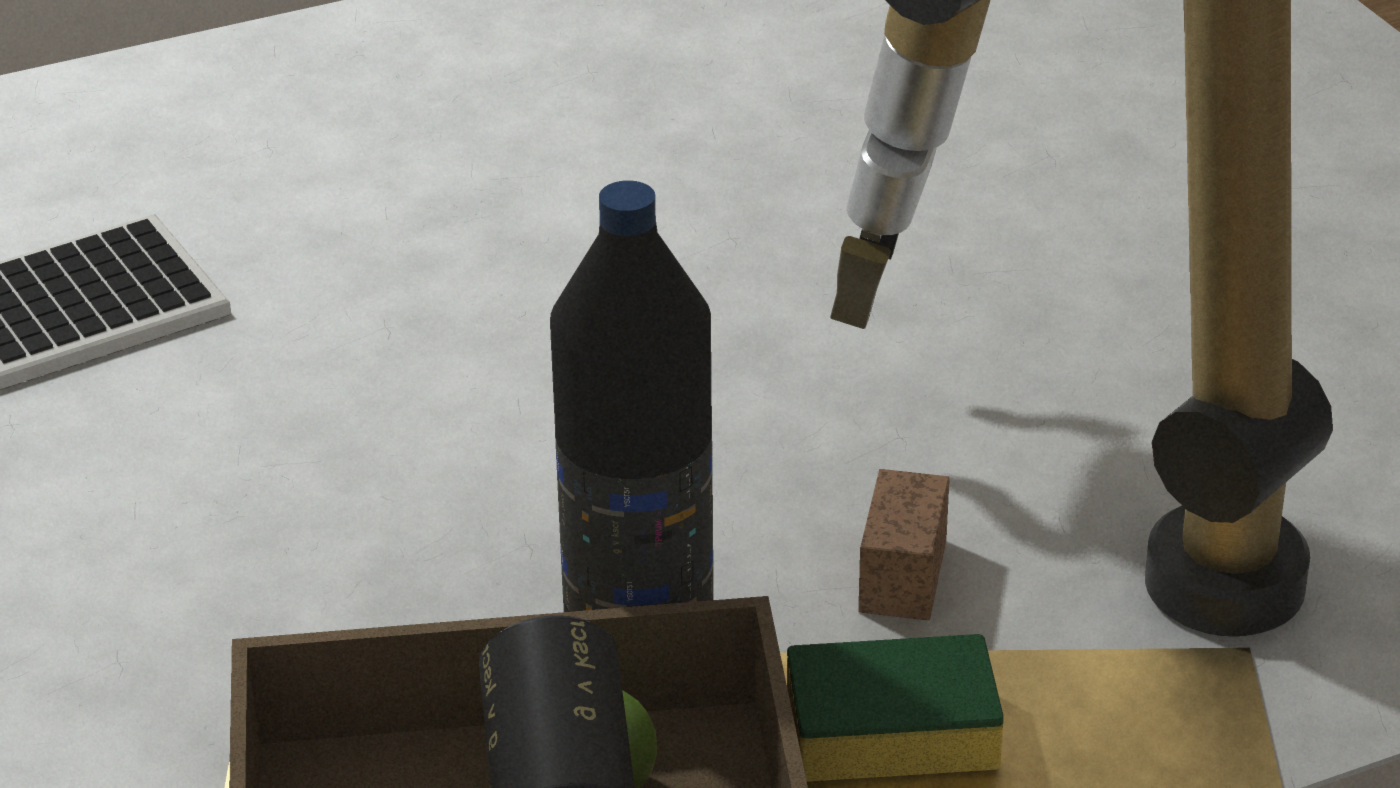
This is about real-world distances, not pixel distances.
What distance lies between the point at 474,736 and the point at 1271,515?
48.0 cm

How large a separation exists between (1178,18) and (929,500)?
2.373ft

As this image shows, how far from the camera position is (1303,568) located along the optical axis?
178.1 cm

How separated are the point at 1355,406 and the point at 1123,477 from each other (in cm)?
17.6

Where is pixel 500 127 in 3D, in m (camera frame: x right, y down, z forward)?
(-0.150, -0.200, 2.261)

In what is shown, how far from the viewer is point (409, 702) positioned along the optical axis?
1702 millimetres

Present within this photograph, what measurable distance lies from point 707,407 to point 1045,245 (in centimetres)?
53.2

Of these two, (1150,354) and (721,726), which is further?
(1150,354)

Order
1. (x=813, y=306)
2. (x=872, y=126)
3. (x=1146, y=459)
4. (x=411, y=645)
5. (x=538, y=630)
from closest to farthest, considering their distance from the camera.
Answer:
(x=538, y=630), (x=411, y=645), (x=872, y=126), (x=1146, y=459), (x=813, y=306)

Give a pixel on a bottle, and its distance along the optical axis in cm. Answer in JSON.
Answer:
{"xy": [632, 417], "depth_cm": 162.9}

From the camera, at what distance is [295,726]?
67.03 inches

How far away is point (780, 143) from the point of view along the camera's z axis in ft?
7.344

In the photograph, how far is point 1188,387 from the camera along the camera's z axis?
198.5 cm

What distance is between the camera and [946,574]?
1831 millimetres

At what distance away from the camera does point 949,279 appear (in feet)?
6.858

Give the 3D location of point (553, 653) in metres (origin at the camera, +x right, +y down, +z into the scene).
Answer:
(-0.076, 0.135, 1.565)

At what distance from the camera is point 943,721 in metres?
1.663
